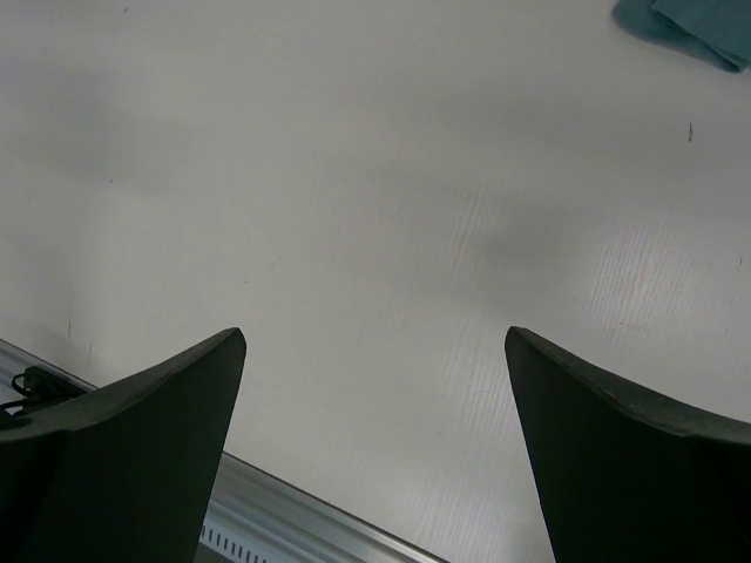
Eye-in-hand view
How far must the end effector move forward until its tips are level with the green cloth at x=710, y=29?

242 millimeters

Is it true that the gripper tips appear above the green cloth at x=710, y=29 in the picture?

no

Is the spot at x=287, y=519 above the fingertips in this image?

no

